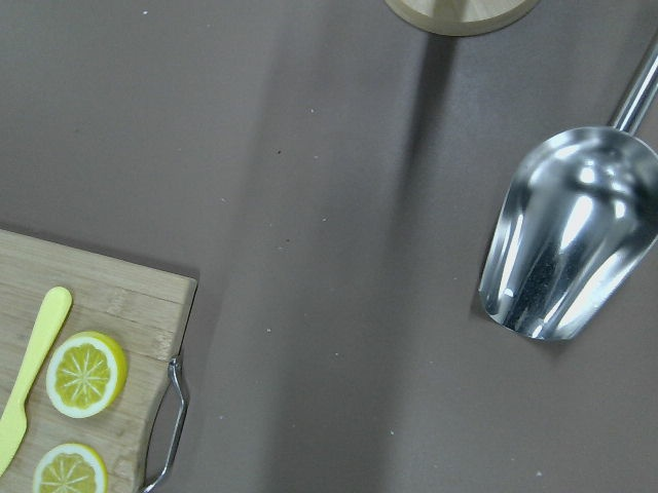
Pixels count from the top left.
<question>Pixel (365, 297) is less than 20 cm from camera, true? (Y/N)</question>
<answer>N.</answer>
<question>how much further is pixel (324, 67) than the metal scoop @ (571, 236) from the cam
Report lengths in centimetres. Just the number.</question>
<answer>7</answer>
